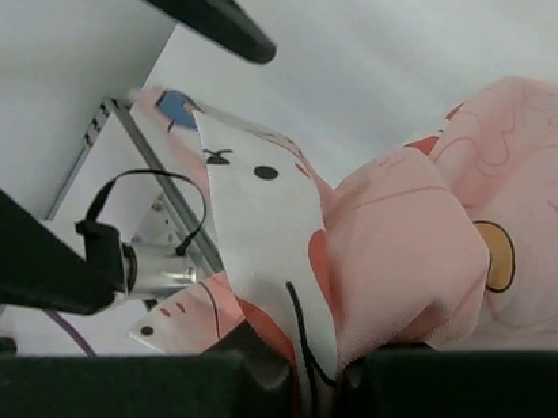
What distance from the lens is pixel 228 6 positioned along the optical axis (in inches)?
5.22

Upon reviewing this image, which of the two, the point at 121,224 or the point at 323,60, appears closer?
the point at 323,60

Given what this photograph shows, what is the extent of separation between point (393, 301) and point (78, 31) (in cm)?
77.1

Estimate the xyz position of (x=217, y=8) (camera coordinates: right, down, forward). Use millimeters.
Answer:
(-15, -48, 129)

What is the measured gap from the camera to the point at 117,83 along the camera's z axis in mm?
837

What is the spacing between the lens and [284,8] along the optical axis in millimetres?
604

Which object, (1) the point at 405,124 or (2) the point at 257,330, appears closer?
(2) the point at 257,330

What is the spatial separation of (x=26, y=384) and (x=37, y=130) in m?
0.878

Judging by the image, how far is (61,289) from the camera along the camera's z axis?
164mm

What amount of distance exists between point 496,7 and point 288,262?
425 millimetres

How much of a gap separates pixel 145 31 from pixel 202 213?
1.037 feet

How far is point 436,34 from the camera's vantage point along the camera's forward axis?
0.471m

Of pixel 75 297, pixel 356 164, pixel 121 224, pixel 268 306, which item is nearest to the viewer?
pixel 268 306

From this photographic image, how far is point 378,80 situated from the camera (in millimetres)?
509

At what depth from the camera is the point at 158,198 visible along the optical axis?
2.372 ft

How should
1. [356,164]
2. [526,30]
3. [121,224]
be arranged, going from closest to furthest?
1. [526,30]
2. [356,164]
3. [121,224]

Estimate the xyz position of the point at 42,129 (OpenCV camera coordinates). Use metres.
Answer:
(-0.358, -0.120, 0.833)

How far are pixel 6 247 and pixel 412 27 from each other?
0.423 m

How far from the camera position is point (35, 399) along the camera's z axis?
0.035 metres

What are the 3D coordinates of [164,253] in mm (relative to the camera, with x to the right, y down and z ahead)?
(-135, 52, 642)

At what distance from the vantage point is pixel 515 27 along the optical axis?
422 mm

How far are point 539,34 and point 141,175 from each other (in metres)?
0.534

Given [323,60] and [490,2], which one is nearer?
[490,2]
